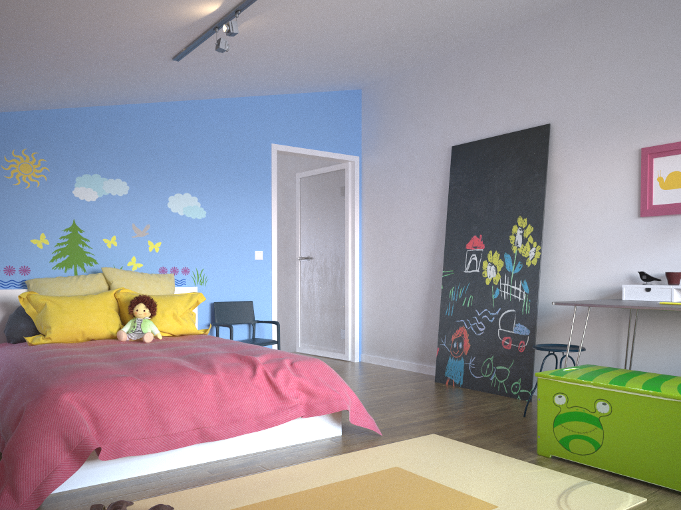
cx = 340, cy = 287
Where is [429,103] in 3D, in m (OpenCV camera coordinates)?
(0.80, -1.66, 5.31)

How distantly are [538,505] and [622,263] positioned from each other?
216 centimetres

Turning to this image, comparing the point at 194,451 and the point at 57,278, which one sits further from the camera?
the point at 57,278

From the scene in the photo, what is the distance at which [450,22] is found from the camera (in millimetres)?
4026

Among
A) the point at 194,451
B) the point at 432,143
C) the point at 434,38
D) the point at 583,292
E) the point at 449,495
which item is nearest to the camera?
the point at 449,495

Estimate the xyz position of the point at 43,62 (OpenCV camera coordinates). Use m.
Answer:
(-1.63, -1.24, 3.22)

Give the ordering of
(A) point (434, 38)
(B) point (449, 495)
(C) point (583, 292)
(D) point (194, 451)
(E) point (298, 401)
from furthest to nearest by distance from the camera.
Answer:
(A) point (434, 38)
(C) point (583, 292)
(E) point (298, 401)
(D) point (194, 451)
(B) point (449, 495)

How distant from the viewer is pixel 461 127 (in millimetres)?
5001

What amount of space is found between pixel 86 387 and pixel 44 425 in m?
0.25

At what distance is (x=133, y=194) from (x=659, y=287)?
151 inches

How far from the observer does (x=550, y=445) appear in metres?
2.91

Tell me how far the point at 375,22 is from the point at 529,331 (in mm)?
2363

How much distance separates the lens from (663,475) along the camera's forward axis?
248cm

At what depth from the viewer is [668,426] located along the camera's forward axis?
8.07 ft

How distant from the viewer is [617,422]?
104 inches

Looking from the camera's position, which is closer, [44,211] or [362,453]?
[362,453]

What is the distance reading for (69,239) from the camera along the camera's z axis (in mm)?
4459

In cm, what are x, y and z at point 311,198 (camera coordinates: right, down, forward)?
(-32, -99, 659)

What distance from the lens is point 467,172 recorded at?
4885 mm

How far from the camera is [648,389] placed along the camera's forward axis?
2.54 meters

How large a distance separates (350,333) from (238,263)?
1.50 meters

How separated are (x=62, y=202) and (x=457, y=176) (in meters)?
3.13

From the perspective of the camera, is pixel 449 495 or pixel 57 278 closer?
pixel 449 495
